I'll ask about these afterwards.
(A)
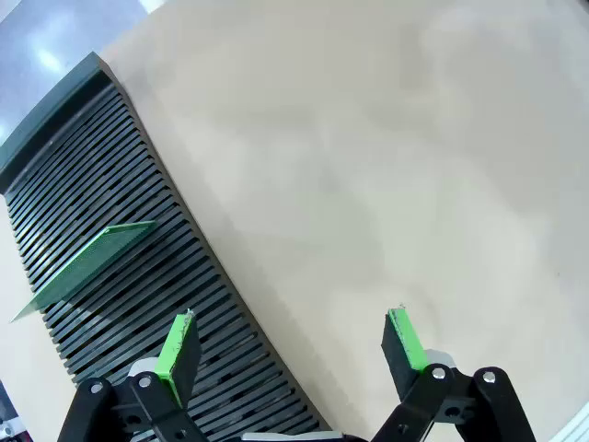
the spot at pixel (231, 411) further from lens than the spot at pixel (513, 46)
No
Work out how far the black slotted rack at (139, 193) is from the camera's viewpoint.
Roughly 0.244 m
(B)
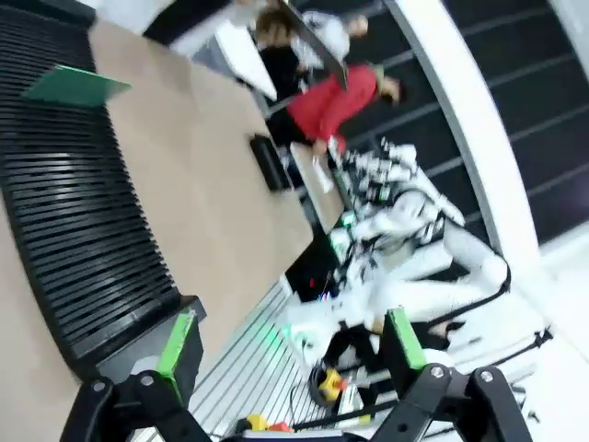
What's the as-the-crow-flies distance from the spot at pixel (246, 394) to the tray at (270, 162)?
Roughly 0.625 m
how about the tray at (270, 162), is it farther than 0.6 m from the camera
Yes
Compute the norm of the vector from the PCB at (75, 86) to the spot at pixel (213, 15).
Roughly 0.477 m
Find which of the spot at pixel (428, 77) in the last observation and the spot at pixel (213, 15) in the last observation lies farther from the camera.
The spot at pixel (428, 77) in the last observation
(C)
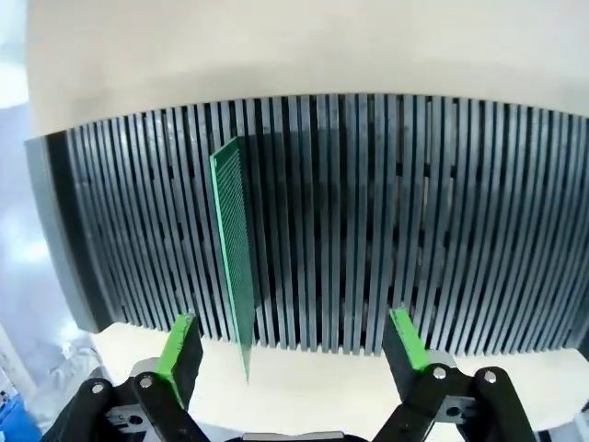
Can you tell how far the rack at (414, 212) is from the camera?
Roughly 0.187 m
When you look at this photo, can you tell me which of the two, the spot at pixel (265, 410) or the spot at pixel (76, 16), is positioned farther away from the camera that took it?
The spot at pixel (265, 410)
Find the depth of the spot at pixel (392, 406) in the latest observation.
Roughly 0.271 m
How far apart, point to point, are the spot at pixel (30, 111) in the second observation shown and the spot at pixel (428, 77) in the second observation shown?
Roughly 4.896 m
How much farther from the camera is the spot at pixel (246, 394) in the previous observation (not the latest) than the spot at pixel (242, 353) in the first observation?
0.482 m
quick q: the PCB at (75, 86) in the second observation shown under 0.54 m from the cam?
Yes
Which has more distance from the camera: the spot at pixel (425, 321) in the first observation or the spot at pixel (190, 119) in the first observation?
The spot at pixel (190, 119) in the first observation
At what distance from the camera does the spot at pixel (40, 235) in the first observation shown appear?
Roughly 0.250 m
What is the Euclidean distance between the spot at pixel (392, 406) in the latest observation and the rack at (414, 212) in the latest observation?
Roughly 0.196 m
